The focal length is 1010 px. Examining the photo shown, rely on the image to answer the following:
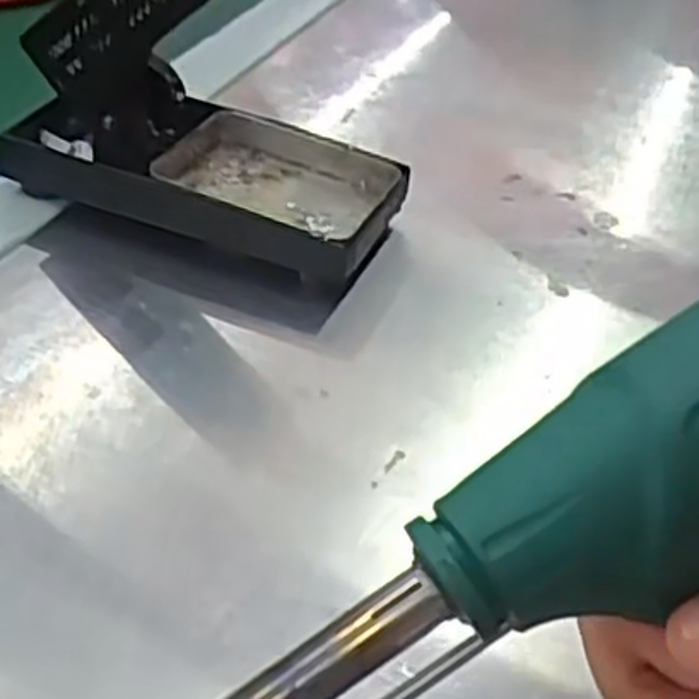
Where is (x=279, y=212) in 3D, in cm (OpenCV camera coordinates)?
(-3.0, -5.9, 44.4)

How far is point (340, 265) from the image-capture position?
40.3 cm

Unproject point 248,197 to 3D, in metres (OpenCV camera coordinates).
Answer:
(-0.045, -0.067, 0.452)

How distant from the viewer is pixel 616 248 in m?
0.481

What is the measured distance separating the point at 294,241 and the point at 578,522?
9.56 inches

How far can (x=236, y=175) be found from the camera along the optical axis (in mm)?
460

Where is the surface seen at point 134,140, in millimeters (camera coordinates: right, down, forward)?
(-96, -93, 459)

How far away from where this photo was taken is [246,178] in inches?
18.08

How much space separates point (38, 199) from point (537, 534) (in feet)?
1.104

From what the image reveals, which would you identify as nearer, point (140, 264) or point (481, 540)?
point (481, 540)

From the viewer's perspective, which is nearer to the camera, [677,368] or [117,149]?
[677,368]

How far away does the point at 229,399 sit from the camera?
521mm

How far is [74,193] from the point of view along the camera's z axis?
1.458ft

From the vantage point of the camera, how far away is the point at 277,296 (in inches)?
16.56

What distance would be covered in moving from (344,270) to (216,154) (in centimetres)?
10.6

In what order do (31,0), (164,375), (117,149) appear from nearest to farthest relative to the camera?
(117,149) → (164,375) → (31,0)

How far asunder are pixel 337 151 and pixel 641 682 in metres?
0.294

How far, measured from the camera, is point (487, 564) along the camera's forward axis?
18.6 centimetres

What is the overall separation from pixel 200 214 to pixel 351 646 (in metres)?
0.262

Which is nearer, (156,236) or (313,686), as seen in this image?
(313,686)

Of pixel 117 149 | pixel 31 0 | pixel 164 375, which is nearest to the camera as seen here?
pixel 117 149

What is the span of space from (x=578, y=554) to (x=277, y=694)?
0.063m

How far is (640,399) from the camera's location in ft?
0.623
